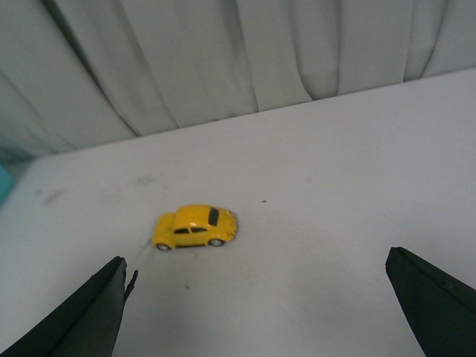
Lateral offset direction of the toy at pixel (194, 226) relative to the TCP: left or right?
left
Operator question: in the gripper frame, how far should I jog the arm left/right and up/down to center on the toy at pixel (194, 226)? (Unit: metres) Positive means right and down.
[-0.034, 0.149]
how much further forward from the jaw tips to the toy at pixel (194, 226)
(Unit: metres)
0.212
